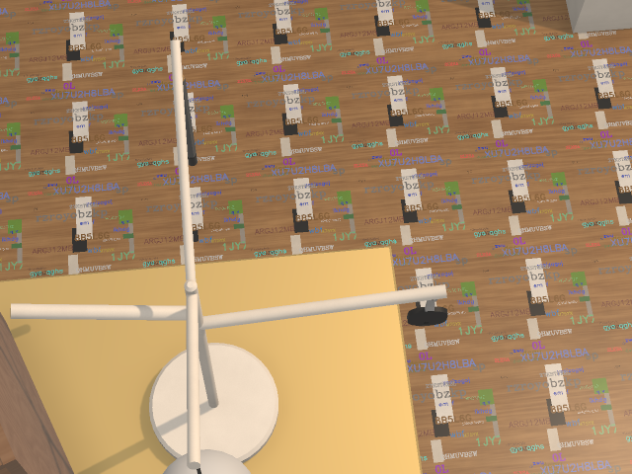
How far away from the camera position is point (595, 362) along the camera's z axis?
196.4 centimetres

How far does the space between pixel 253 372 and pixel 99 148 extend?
3.660 feet

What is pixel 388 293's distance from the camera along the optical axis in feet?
2.787

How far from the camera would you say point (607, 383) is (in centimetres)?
195.1

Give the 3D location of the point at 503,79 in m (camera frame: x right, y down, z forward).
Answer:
(0.316, -0.266, 2.162)

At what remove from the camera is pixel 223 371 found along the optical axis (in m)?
1.054

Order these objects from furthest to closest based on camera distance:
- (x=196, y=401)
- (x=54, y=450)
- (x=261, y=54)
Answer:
(x=261, y=54) > (x=54, y=450) > (x=196, y=401)

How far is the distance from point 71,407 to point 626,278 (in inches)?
46.88

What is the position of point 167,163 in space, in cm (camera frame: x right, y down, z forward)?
(-24.2, -12.0, 208.8)

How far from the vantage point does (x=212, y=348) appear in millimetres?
1062

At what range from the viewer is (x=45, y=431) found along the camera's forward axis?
91.6 centimetres

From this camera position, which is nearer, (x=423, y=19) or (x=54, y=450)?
(x=54, y=450)

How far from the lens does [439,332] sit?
6.495ft

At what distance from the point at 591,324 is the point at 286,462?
105.3cm

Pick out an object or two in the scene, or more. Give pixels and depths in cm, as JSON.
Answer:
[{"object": "key", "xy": [428, 315], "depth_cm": 88.7}]

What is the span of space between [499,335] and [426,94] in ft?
1.435

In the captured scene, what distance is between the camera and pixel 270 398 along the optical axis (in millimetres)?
1046

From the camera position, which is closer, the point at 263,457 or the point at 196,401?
the point at 196,401
